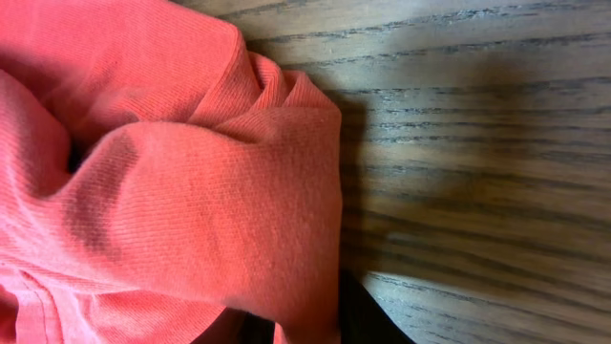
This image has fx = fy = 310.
In the wrist camera, up or down from the end effector centerline, how far is the red cloth at [185, 228]?
(A) up by 2.3 cm
(B) down by 2.3 cm
Answer: A
By how much, and which way, is the red cloth at [185, 228] off to the side of the gripper?
(A) left by 3.1 cm
(B) right by 3.1 cm
Answer: A
